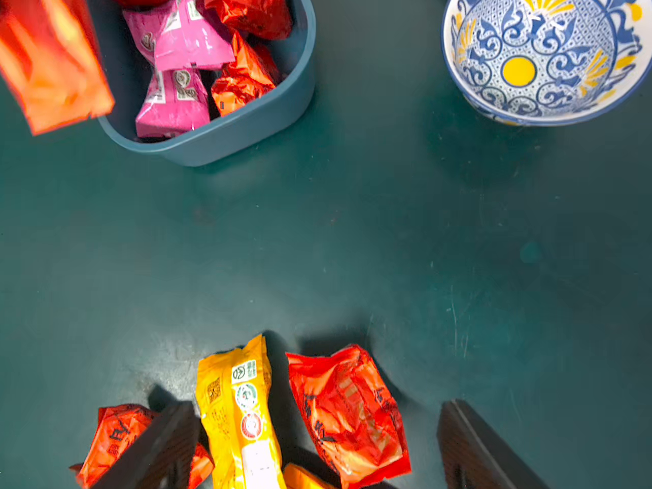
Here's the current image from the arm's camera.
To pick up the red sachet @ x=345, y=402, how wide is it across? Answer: 6.0 cm
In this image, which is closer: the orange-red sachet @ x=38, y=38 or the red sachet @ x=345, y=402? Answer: the orange-red sachet
